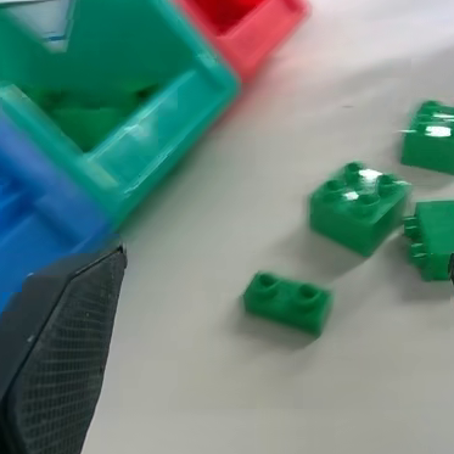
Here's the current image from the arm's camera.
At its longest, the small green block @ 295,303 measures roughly 0.030 m.
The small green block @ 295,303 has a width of 0.016 m.
